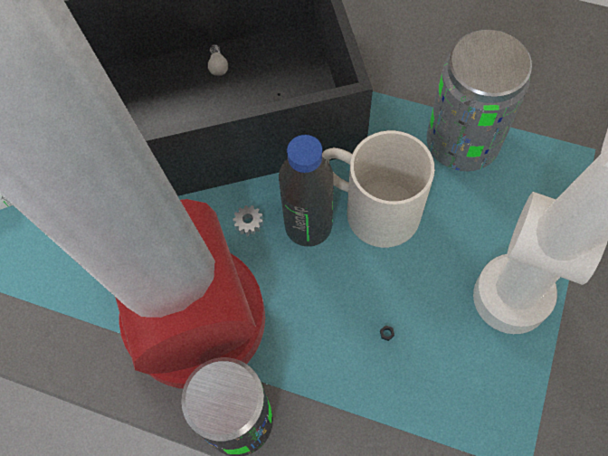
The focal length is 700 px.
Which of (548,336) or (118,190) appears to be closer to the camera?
(118,190)

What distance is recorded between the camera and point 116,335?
0.706 meters

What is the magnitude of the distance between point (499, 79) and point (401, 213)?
150 mm

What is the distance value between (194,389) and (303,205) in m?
0.194

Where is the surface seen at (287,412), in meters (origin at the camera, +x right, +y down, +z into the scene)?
(-0.016, 0.176, 0.672)

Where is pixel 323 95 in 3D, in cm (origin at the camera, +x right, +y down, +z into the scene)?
(1.8, -12.6, 67.2)

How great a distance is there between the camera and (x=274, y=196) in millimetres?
763

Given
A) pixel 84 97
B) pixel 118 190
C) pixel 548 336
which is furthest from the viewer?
pixel 548 336

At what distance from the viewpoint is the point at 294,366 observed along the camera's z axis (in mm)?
688

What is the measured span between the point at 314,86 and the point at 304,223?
208 millimetres

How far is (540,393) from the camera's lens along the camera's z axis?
0.672m

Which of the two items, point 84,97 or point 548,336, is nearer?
point 84,97

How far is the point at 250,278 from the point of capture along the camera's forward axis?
68.9cm

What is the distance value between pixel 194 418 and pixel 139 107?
40.2 centimetres

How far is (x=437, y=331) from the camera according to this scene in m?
0.699

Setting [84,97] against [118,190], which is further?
[118,190]

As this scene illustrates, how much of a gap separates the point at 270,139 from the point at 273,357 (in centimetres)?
21.7

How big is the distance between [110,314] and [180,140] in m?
0.194

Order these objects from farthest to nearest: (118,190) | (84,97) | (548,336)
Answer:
(548,336)
(118,190)
(84,97)

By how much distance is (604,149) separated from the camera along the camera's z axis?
0.329 m

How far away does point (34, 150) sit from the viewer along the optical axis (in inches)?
12.31

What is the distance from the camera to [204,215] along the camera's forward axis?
2.006 feet

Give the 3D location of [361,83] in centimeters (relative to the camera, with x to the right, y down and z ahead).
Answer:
(5.5, -13.8, 67.6)
